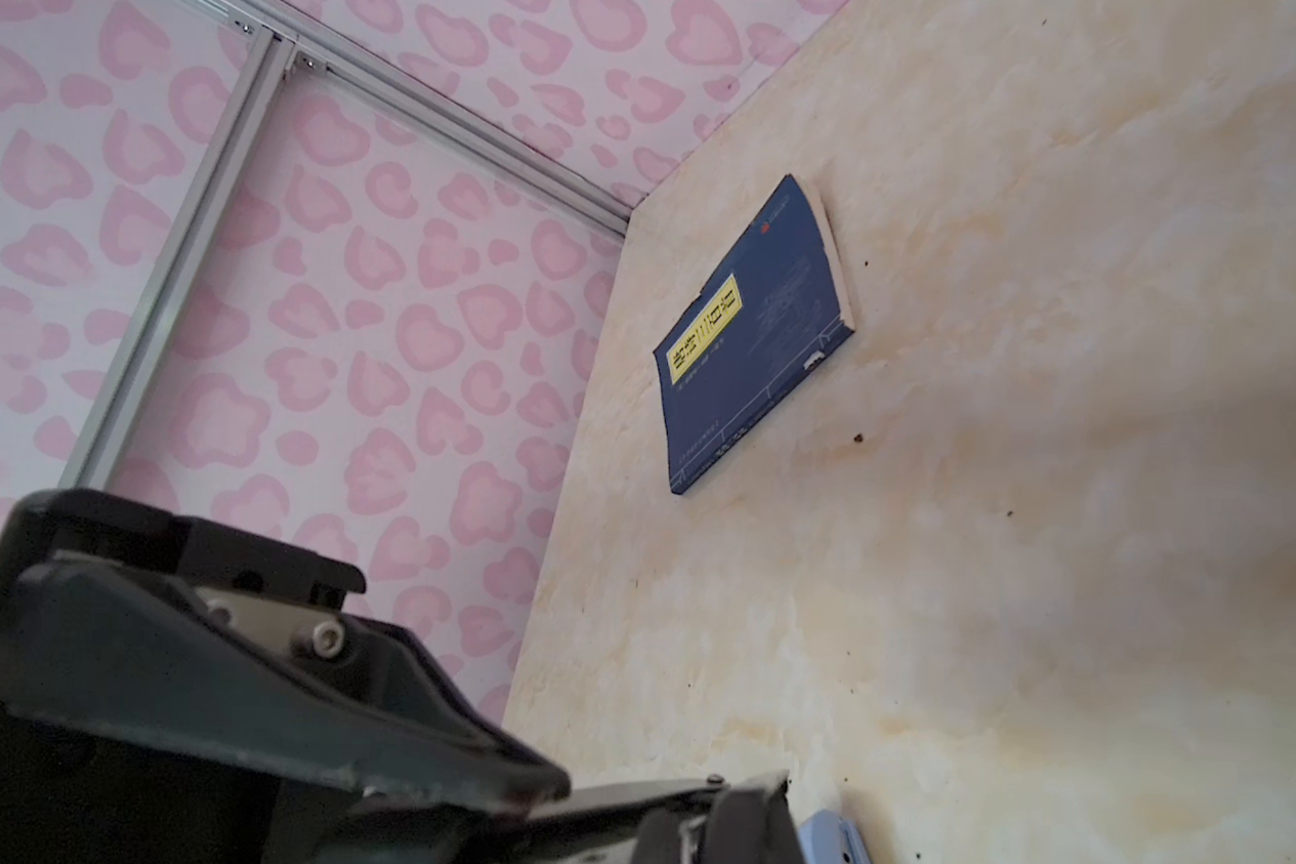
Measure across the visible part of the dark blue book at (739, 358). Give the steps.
Actual size ≈ 18.8 cm
Edges: (667, 455), (831, 237)
Size in pixels = √((831 - 667)² + (455 - 237)²) = 273 px
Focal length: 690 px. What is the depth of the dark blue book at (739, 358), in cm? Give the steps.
Depth = focal length × actual size / size in pixels = 690 × 18.8 / 273 = 47.5 cm
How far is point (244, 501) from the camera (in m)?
0.668
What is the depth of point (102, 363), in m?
0.625
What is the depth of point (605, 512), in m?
0.621
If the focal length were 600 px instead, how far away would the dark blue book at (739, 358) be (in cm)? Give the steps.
Depth = focal length × actual size / size in pixels = 600 × 18.8 / 273 = 41.3 cm
